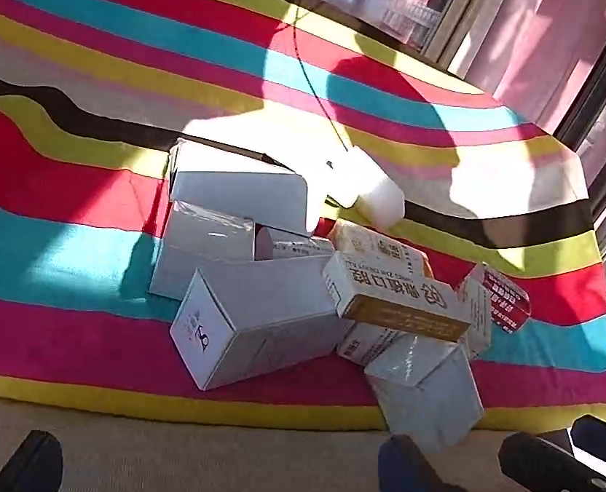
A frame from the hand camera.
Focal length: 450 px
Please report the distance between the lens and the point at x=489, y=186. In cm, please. 55.3 cm.
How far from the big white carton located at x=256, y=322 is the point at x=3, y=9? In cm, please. 41.9 cm.
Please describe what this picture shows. A pile of small cardboard boxes, mostly white and some with printed writing, sits on a brightly striped cloth in sunlight near a window.
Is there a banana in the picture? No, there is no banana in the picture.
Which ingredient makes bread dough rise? Yeast
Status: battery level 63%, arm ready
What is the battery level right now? 63%
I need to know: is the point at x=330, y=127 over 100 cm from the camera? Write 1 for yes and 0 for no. 0
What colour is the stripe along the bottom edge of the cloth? The stripe along the bottom edge is yellow.
